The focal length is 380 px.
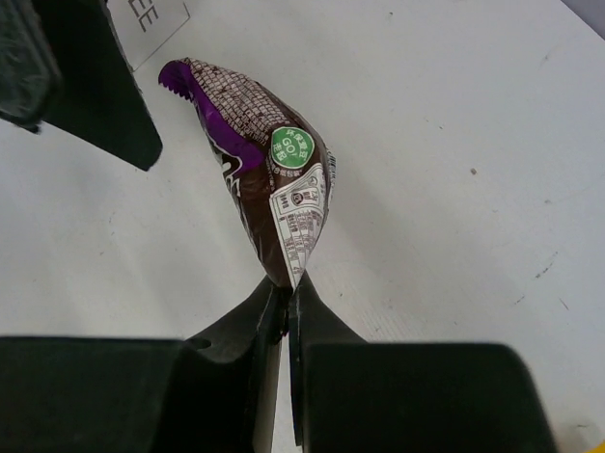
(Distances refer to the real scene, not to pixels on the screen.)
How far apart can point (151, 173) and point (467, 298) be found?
32.5 centimetres

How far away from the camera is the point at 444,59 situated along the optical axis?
40.8 cm

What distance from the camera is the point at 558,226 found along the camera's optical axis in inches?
13.71

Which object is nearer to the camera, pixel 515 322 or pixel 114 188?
pixel 515 322

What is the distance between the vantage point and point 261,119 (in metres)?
0.13

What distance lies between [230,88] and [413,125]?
28.9cm

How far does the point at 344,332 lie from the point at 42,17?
0.18 meters

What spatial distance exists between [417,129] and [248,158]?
0.30m

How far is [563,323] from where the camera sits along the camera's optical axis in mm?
322

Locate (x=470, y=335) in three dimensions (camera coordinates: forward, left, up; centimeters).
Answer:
(32.3, -14.5, -9.5)

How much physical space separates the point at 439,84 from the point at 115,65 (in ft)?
1.11

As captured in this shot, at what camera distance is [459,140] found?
37.9cm

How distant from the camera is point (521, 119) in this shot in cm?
38.3

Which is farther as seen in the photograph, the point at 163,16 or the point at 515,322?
the point at 163,16

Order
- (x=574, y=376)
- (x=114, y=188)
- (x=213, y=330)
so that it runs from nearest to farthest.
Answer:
(x=213, y=330), (x=574, y=376), (x=114, y=188)

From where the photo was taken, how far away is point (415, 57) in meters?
0.41

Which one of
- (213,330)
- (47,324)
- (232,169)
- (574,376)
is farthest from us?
(47,324)

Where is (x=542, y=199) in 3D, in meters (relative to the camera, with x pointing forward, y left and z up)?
(0.357, -0.229, 0.026)

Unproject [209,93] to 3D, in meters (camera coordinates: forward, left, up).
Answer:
(0.138, 0.034, 0.048)

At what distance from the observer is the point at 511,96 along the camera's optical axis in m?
0.39

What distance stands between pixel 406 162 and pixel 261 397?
34.4cm

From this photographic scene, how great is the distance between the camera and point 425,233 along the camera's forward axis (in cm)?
35.1

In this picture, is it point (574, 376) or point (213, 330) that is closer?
point (213, 330)
